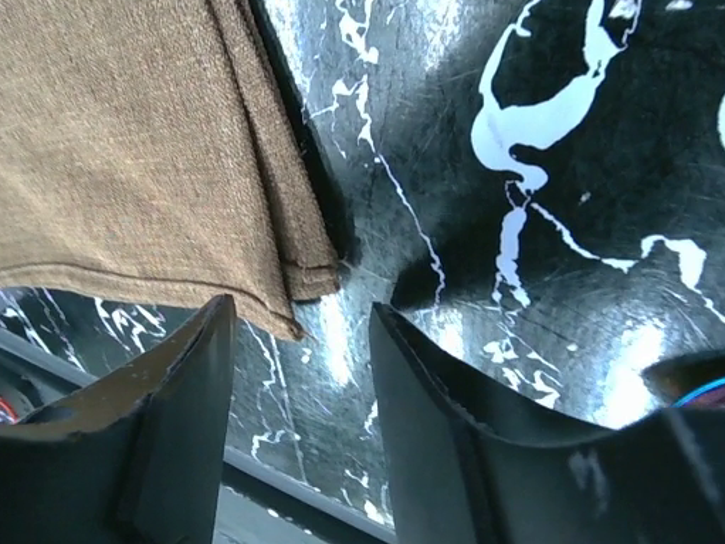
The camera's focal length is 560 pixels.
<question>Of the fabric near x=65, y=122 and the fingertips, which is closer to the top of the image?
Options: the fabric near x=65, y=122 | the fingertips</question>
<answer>the fabric near x=65, y=122</answer>
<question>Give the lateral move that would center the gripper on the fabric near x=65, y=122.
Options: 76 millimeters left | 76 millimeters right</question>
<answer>76 millimeters left</answer>
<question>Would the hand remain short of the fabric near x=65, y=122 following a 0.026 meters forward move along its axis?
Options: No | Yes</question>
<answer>Yes</answer>
